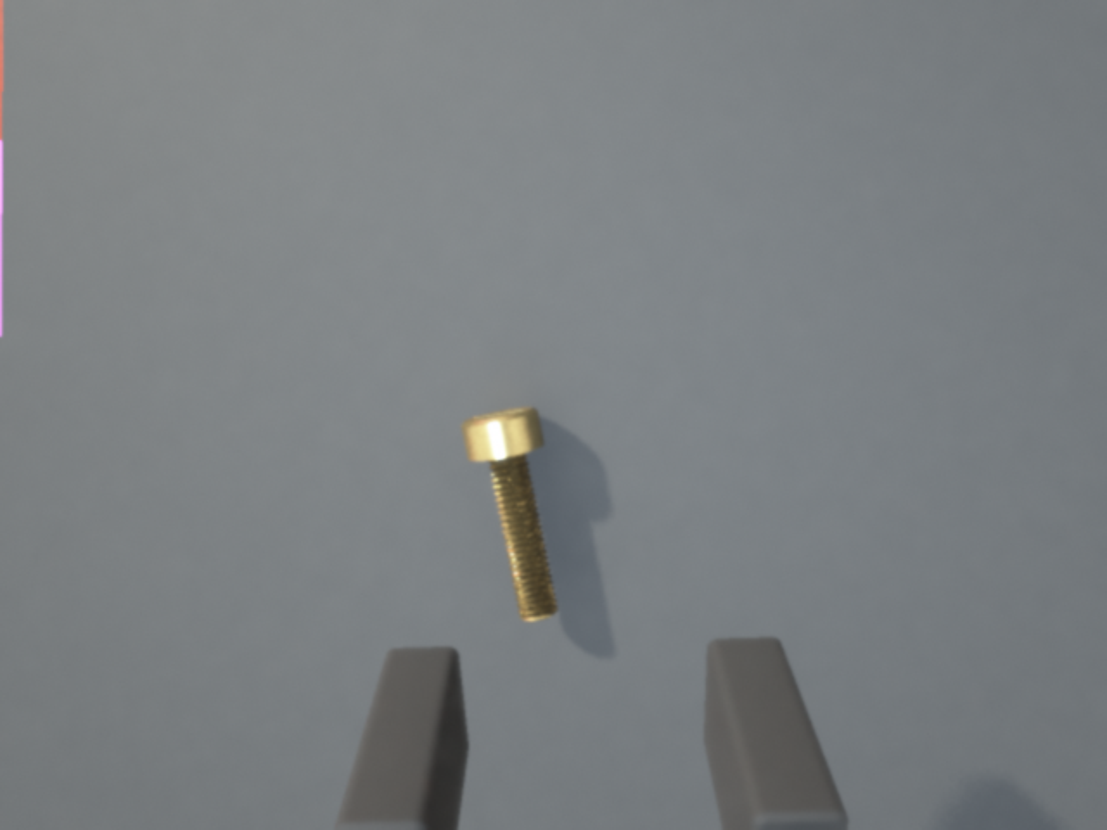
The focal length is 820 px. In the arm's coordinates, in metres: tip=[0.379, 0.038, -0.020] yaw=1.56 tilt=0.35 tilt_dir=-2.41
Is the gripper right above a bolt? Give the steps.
Bolt: pixel (516, 500)
Where the gripper would land: (629, 598)
Offset right in the picture: about -0.015 m
Offset up in the picture: about 0.017 m
Picture right, in the arm's axes = (cos(yaw), sin(yaw)) = (cos(1.56), sin(1.56)) = (0.011, 1.000)
Picture up, in the arm's axes = (-sin(yaw), cos(yaw)) = (-1.000, 0.011)
Move = offset right * picture right + offset up * picture up = -0.015 * (0.011, 1.000) + 0.017 * (-1.000, 0.011) = (-0.017, -0.015) m
Target = tip + move = (0.379, 0.038) + (-0.017, -0.015) = (0.362, 0.023) m
Distance to move = sqrt((-0.017)^2 + (-0.015)^2) = 0.023 m
Lined up (within 0.02 m)? 0.023 >= 0.02, so no
